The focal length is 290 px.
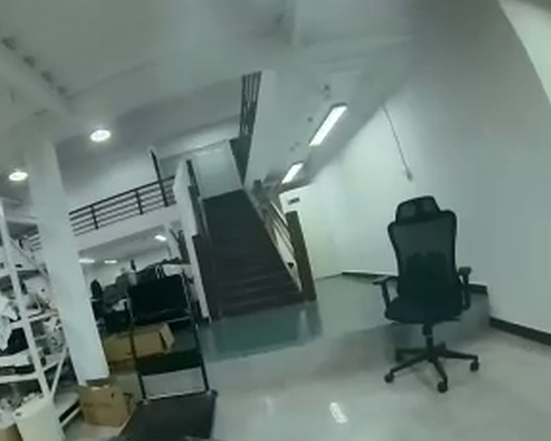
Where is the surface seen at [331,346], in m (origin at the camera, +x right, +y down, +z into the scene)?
(0.500, 0.987, 2.343)

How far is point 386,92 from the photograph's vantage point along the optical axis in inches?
140.60

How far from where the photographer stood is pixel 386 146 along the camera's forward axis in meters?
3.923

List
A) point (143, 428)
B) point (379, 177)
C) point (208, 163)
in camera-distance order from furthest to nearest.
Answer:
point (208, 163)
point (379, 177)
point (143, 428)

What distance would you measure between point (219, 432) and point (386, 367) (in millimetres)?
1403

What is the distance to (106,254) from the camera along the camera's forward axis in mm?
8130

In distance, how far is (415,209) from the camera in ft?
7.762

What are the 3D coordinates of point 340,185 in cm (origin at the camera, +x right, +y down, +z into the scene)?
(113.8, -62.4, 549.0)

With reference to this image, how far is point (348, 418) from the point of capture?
158.2 centimetres

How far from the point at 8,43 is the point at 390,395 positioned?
3.440 m

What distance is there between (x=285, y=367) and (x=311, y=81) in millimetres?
3125

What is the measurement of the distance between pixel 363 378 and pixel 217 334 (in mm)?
1720

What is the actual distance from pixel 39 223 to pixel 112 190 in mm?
6496

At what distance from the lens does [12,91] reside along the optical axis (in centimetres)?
172.5

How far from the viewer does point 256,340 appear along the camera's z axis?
2.699 m

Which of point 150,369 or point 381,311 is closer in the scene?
point 150,369

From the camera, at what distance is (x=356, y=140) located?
15.174 ft

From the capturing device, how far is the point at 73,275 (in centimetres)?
208.9

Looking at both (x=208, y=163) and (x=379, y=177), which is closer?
(x=379, y=177)

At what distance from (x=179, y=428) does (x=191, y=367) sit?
482 mm

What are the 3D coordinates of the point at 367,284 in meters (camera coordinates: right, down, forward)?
(1.411, 0.907, 4.548)

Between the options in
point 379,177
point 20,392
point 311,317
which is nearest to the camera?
point 20,392

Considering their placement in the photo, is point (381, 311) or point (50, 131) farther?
point (381, 311)
